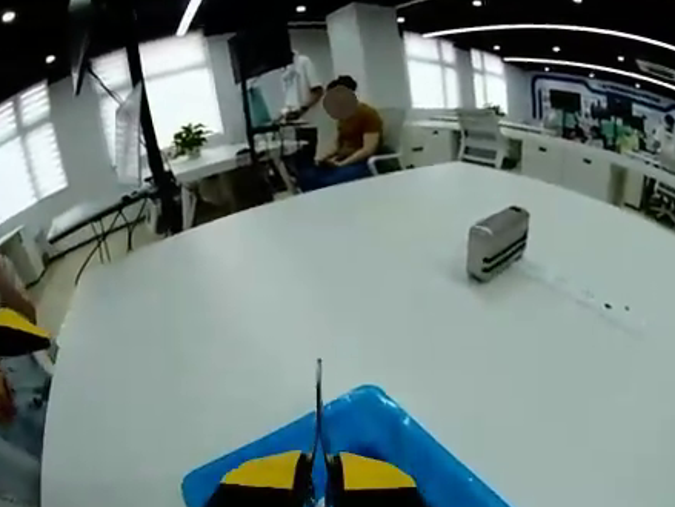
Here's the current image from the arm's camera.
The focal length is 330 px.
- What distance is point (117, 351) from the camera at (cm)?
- 29.1 cm.
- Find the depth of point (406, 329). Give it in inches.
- 11.5 in.
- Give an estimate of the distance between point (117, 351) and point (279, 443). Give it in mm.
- 262 mm.
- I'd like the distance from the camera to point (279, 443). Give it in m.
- 0.143 m.
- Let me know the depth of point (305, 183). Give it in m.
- 2.071 m.
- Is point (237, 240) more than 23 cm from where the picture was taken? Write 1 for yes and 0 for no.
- 1
